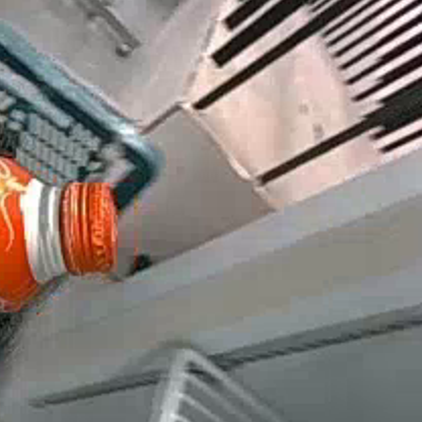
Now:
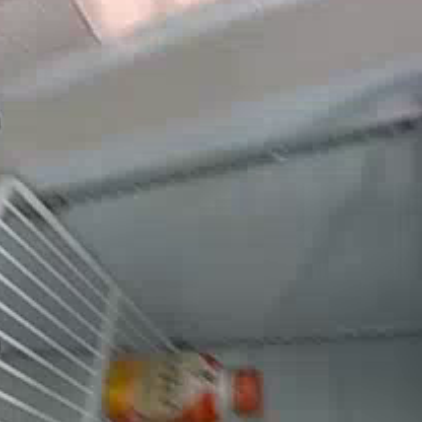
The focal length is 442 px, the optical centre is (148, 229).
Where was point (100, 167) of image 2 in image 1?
[269, 332]
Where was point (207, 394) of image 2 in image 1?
out of view
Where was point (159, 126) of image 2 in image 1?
[324, 296]
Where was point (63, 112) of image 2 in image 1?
[229, 293]
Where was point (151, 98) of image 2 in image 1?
[312, 275]
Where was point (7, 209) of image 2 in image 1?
[186, 382]
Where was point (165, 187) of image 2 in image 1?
[338, 346]
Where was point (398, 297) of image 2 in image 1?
out of view
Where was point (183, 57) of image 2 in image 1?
[340, 241]
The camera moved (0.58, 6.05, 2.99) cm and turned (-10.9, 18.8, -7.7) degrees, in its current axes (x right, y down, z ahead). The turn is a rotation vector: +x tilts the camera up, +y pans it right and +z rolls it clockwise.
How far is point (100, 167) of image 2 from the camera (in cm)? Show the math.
Same point in image 1: (269, 332)
Lens distortion: small
Corrected for the turn = (269, 332) rotated by (10.9, -18.8, 7.7) degrees = (111, 249)
Disparity in y = 249 - 167 = 82 px
Pixels from centre = 249 - 229 = 20 px
Depth = (focal length * move down - pixels from centre * move ahead) / disparity = (442 * 6.05 - 20 * 2.99) / 82 = (2674.1 - 59.8) / 82 = 2614.3 / 82 = 31.9 cm
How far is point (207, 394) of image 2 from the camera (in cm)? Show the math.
Same point in image 1: out of view, so can't triangulate
Depth ~ 34.0 cm
